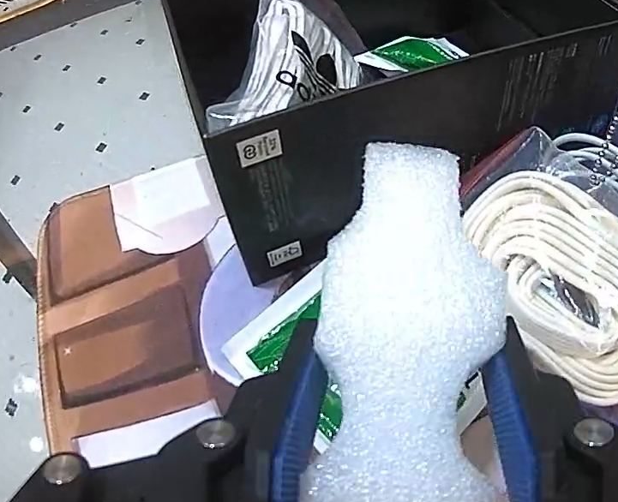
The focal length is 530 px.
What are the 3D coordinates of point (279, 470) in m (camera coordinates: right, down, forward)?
(-0.006, 0.034, 0.077)

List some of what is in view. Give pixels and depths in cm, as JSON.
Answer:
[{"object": "black open box", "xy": [480, 106], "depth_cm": 16.7}]

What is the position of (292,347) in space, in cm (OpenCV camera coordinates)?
(-0.4, 1.9, 10.4)

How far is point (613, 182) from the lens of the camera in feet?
0.54

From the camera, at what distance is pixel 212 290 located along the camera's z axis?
7.79 inches

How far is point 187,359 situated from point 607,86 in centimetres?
19.8

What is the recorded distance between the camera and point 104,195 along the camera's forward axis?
234mm

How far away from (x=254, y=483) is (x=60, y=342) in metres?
0.15

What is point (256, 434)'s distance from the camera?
0.276ft

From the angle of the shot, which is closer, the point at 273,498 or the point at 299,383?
the point at 273,498

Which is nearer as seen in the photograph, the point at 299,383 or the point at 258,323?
the point at 299,383

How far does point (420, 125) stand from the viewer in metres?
0.17

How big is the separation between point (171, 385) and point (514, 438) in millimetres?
127

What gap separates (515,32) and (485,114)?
102mm

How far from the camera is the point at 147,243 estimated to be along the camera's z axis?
215mm

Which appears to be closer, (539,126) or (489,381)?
(489,381)

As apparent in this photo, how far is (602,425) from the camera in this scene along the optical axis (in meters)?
0.07

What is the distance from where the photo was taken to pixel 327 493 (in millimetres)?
85
